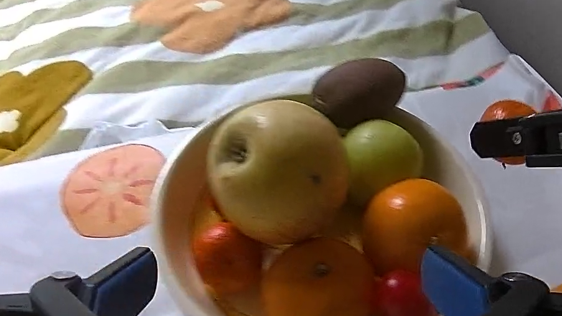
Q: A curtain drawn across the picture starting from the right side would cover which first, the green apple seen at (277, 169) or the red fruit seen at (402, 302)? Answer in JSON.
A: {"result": "the red fruit"}
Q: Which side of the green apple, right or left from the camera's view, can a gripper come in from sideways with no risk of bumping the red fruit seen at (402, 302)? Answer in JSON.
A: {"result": "left"}
